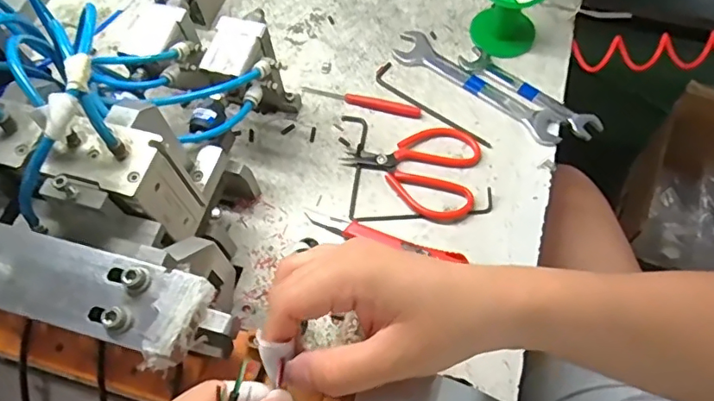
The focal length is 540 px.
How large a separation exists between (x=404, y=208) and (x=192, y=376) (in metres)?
0.248

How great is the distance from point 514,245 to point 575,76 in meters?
1.003

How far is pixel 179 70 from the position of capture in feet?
1.518

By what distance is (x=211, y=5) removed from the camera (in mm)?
589

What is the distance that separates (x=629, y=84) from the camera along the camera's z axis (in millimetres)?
1302

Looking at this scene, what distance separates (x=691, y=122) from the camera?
0.961m

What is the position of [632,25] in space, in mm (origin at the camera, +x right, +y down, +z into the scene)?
(647, -412, 1264)

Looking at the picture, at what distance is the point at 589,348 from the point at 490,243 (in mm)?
200

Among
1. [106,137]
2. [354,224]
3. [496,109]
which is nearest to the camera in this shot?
[106,137]

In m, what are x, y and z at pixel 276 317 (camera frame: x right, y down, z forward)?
(-0.037, 0.054, 0.249)

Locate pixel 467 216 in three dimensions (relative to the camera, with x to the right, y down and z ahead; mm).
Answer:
(101, 14, 490)

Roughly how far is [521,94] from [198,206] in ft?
1.127

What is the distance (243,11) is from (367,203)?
28.3 centimetres

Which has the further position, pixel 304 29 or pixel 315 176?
pixel 304 29

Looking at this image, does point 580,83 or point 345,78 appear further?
point 580,83

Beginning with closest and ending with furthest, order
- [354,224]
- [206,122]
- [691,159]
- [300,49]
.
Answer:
[206,122], [354,224], [300,49], [691,159]

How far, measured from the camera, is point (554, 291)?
27.2 cm

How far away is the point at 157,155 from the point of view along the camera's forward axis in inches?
12.58

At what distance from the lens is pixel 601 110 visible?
131.7 cm

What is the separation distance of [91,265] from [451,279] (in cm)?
17.5

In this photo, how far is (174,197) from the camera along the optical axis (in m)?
0.351

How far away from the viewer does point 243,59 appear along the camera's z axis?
0.447 m

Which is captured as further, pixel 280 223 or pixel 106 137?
pixel 280 223
